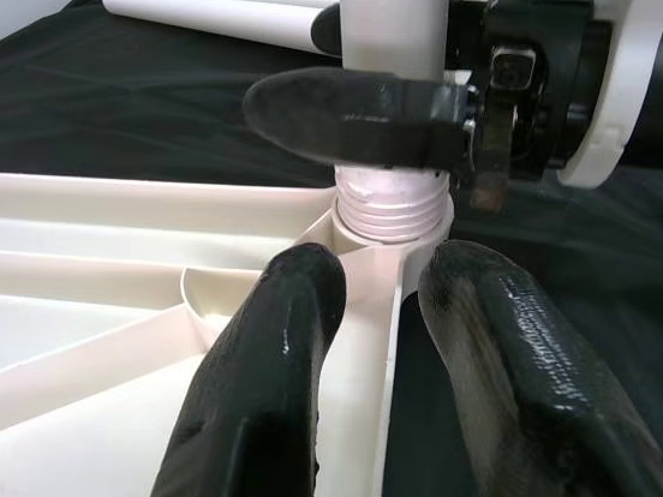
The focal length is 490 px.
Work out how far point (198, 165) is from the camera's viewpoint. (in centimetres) Roughly 32.0 centimetres.
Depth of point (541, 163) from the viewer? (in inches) Its depth is about 6.1 inches.
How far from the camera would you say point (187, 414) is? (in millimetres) It's about 63 millimetres away.
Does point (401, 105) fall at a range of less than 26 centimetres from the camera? yes
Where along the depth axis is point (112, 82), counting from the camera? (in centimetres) Its depth is about 41.9 centimetres.
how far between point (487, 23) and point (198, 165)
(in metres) The distance is about 0.223 metres.
